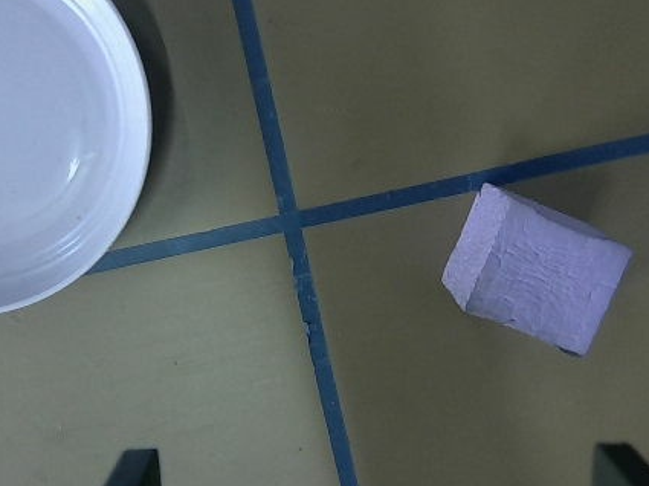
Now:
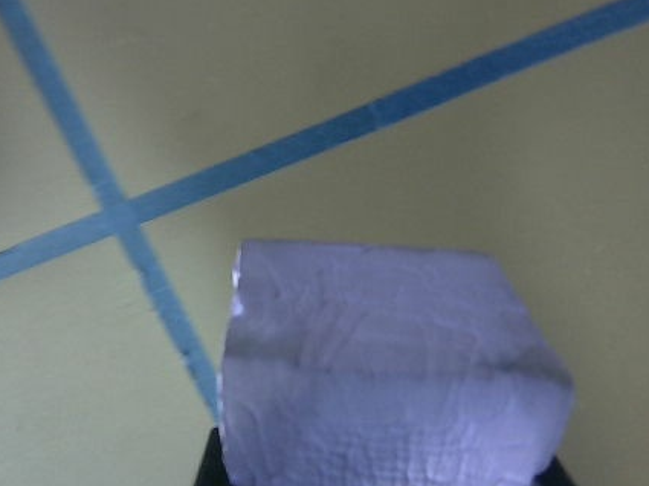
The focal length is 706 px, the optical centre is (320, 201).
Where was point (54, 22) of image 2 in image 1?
[281, 90]
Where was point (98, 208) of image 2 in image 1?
[276, 213]
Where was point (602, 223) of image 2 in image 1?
hidden
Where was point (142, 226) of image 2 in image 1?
[303, 230]
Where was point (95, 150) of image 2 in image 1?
[285, 174]
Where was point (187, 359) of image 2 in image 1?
[308, 328]
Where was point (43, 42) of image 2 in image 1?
[271, 100]
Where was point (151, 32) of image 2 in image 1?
[341, 107]
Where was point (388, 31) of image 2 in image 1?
[487, 132]
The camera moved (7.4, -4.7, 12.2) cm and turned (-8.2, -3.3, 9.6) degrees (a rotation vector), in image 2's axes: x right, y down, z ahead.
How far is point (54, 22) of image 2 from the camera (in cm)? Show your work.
Same point in image 1: (281, 90)
Lens distortion: small
Without the rotation = (281, 90) rotated by (8.2, 3.3, -9.6) degrees = (294, -11)
Shift in x = 294 - 54 = 240 px
Pixels from centre = 294 - 320 = -26 px
Depth = (focal length * move right - pixels from centre * move ahead) / shift = (706 * 7.4 - (-26) * 12.2) / 240 = (5224.4 - (-317.2)) / 240 = 5541.6 / 240 = 23.1 cm
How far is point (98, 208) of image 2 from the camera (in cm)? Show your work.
Same point in image 1: (276, 213)
Lens distortion: small
Without the rotation = (276, 213) rotated by (8.2, 3.3, -9.6) degrees = (311, 116)
Shift in x = 311 - 98 = 213 px
Pixels from centre = 311 - 320 = -9 px
Depth = (focal length * move right - pixels from centre * move ahead) / shift = (706 * 7.4 - (-9) * 12.2) / 213 = (5224.4 - (-109.8)) / 213 = 5334.2 / 213 = 25.0 cm
